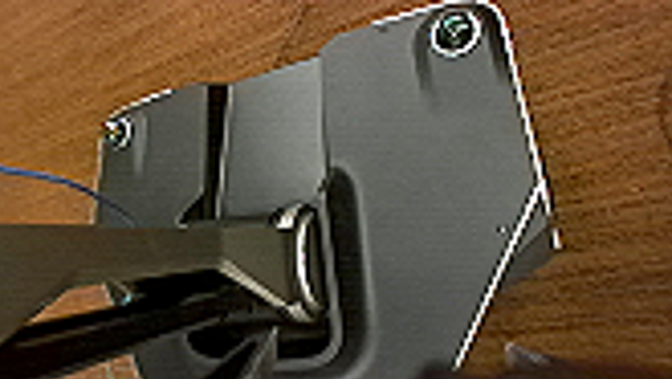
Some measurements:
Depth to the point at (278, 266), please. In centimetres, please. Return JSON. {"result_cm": 34.7}
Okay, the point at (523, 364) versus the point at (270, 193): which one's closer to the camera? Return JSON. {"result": "point at (523, 364)"}
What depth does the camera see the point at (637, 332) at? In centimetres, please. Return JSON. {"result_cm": 54.6}
